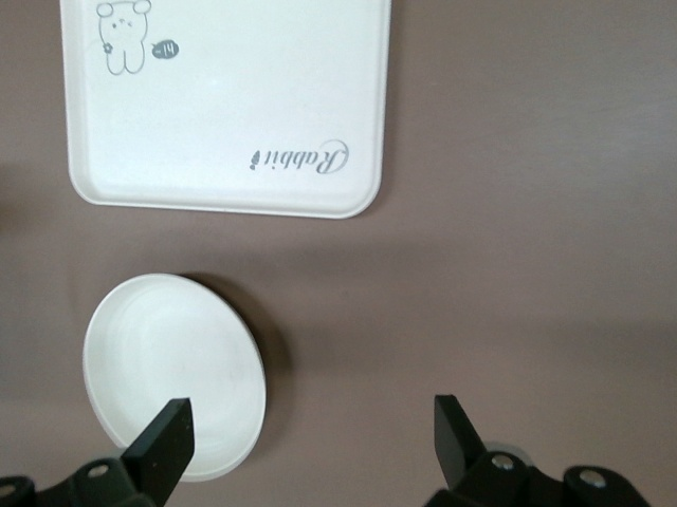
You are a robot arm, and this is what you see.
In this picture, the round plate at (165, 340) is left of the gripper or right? Going by the photo, left.
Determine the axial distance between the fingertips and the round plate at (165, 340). 0.224 meters more.
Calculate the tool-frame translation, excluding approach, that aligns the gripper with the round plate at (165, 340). Shift 0.155 meters to the left and 0.048 meters down.
